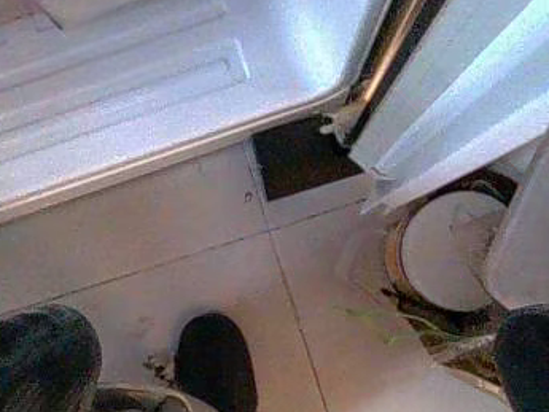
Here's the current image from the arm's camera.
> Tell me the distance from the viewpoint to the surface at x=272, y=207. Give it in inches. Number only.
25
> How far is the surface at x=193, y=225 from where the picture was taken? Give it in inches. Number only.
25
> how far away is the surface at x=258, y=338 from the camera in this shot
Give it in inches. Number only.
25
> What distance is there between the surface at x=167, y=80 and the surface at x=258, y=338? Give it in inches. Number only.
10
> How far does the surface at x=255, y=77 lie from the point of view of this shot? Give it in inches. Number only.
21
